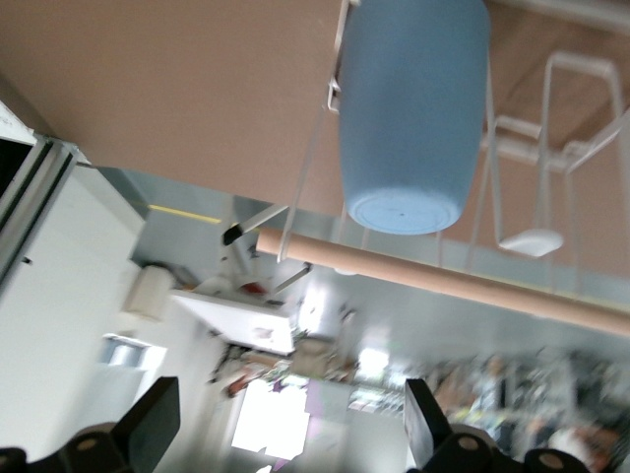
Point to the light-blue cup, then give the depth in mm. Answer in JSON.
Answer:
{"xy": [408, 108], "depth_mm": 159}

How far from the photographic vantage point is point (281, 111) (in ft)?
1.196

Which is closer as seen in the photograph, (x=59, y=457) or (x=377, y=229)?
(x=59, y=457)

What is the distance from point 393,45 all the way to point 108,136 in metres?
0.424

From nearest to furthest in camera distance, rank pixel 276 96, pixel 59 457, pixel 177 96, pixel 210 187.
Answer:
1. pixel 59 457
2. pixel 276 96
3. pixel 177 96
4. pixel 210 187

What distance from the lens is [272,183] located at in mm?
497

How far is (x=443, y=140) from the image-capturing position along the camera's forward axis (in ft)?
0.514

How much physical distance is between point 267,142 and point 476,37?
0.873 feet

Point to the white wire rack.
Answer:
(543, 148)

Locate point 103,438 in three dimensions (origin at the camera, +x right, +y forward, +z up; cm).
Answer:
(-6.1, 10.7, -5.6)

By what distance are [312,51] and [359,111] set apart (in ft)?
0.492

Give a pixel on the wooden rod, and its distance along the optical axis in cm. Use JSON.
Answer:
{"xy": [442, 281], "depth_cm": 21.3}

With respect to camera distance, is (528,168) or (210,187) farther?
(210,187)

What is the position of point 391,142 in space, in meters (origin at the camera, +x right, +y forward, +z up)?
(0.030, 0.157, 0.041)

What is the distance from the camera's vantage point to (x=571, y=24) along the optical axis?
234mm

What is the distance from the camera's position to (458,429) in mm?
117

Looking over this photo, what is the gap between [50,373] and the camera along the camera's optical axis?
80.70 inches

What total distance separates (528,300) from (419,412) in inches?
4.87

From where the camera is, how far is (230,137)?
1.377ft

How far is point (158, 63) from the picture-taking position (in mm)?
338
